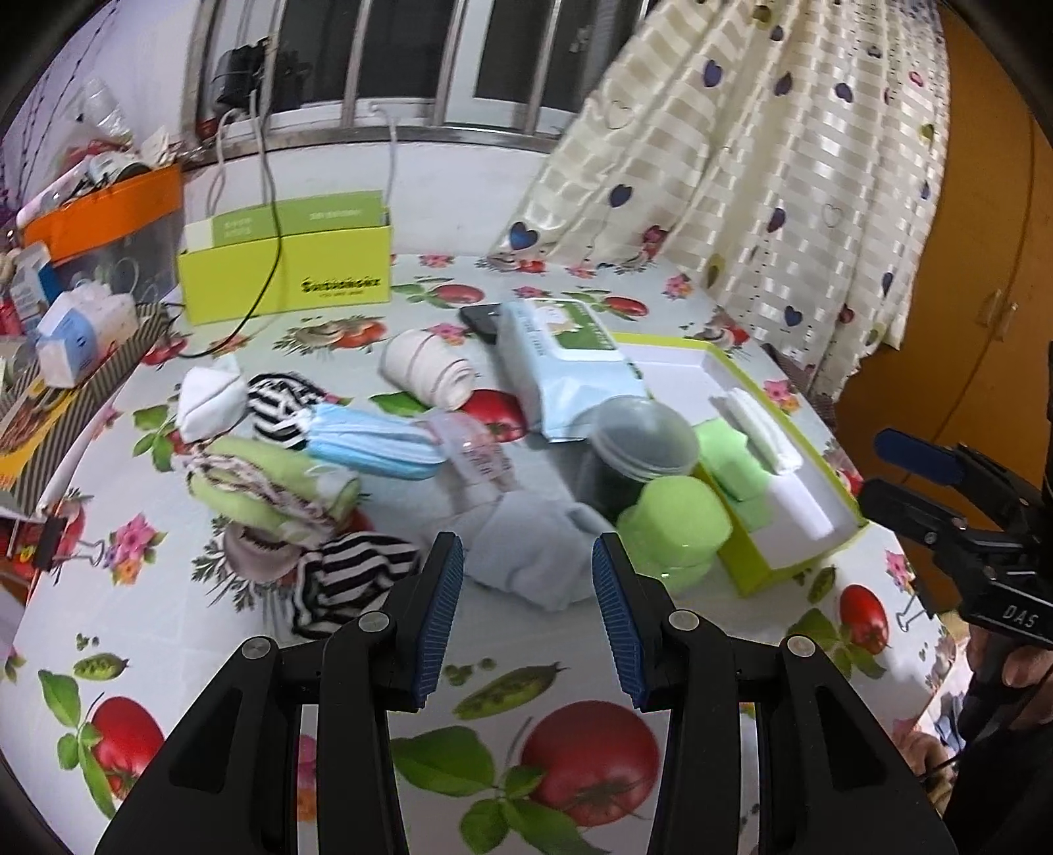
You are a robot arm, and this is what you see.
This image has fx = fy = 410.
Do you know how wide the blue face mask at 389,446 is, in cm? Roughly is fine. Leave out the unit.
3

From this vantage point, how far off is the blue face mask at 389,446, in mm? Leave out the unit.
216

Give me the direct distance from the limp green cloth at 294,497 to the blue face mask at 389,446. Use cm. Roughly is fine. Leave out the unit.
6

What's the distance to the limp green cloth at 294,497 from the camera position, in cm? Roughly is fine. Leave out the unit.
19

